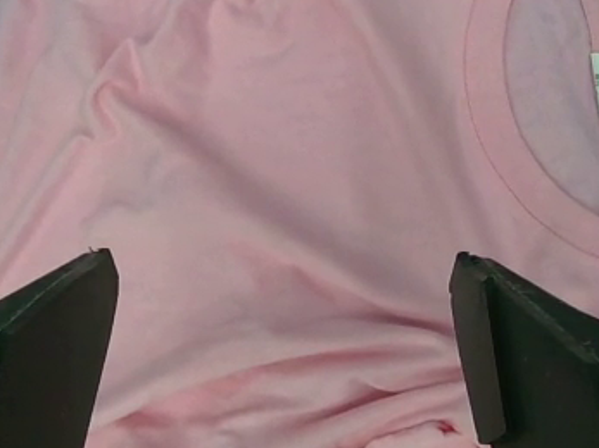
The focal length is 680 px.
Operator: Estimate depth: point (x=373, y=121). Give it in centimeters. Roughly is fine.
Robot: 34 cm
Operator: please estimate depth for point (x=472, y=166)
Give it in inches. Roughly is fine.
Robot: 13 in
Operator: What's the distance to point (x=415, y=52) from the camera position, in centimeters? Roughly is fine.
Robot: 33 cm
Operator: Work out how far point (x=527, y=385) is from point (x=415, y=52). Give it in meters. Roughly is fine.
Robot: 0.25 m
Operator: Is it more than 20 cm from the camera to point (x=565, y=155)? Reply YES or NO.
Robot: YES
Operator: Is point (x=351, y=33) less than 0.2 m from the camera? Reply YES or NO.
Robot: NO
